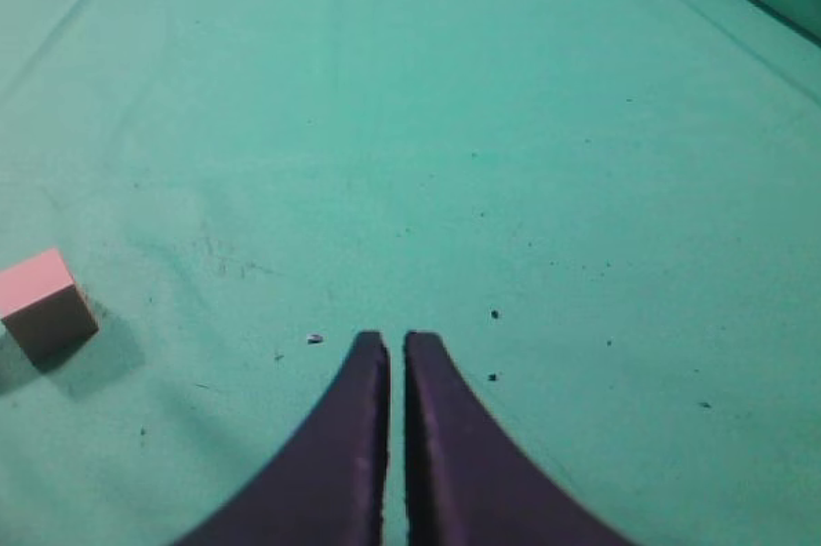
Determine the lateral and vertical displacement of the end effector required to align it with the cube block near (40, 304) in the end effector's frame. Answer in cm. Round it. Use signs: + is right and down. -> (-14, 9)
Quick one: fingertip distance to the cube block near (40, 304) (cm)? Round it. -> 22
